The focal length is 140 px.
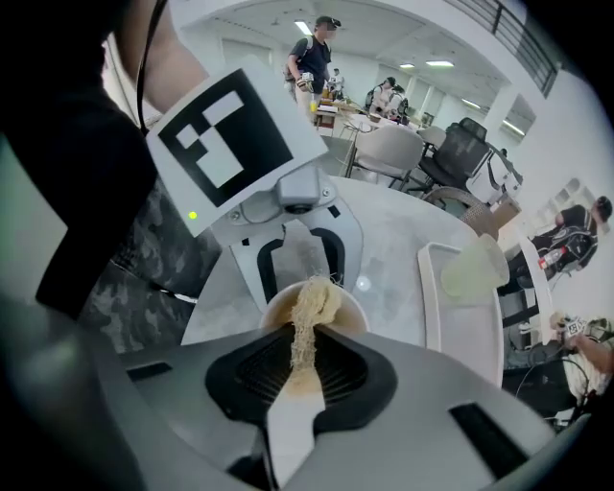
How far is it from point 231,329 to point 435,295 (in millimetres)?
293

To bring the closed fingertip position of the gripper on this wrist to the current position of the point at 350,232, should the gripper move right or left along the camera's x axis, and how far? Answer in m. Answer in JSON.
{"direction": "right", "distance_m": 0.046}

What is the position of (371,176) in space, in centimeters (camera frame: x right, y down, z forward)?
(69.2, -79.0, 140.0)

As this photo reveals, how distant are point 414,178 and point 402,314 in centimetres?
193.7

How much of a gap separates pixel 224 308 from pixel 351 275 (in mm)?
172

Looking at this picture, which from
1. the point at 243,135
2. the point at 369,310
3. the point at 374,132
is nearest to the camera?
the point at 243,135

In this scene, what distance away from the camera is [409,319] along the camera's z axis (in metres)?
0.179

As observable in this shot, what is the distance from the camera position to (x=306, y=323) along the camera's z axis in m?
0.086

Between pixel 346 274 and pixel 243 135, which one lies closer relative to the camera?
pixel 243 135

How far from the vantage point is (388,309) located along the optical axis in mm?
187

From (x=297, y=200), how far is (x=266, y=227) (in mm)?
41

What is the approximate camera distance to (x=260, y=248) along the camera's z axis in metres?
0.127

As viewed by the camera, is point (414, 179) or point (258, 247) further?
point (414, 179)

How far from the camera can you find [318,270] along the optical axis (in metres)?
0.211

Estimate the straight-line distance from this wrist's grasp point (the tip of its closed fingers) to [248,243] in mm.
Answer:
78

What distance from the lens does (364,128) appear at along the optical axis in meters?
1.103

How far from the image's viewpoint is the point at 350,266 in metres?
0.137

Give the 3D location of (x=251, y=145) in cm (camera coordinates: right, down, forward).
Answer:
(-3.4, -6.3, 7.3)

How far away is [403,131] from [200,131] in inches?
37.22

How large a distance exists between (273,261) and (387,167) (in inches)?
42.75

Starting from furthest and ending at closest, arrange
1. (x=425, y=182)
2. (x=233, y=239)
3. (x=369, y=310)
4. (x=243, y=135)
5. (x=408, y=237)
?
(x=425, y=182)
(x=408, y=237)
(x=369, y=310)
(x=233, y=239)
(x=243, y=135)

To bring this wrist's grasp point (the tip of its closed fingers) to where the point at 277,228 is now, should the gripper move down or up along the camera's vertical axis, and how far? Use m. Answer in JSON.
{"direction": "up", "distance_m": 0.071}

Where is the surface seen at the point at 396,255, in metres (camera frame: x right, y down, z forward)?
(0.156, 0.010, 0.232)

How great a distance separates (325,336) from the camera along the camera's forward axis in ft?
0.230

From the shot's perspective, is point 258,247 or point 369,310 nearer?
point 258,247

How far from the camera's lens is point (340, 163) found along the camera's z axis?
1.591m

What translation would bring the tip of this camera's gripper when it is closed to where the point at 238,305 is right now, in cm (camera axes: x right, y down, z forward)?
(-8.9, 2.4, 7.5)
